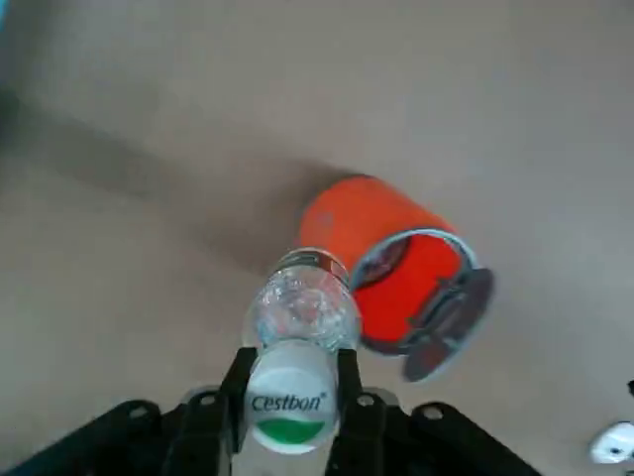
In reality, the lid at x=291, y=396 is 2.9 cm wide.
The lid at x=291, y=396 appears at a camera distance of 12.3 cm.
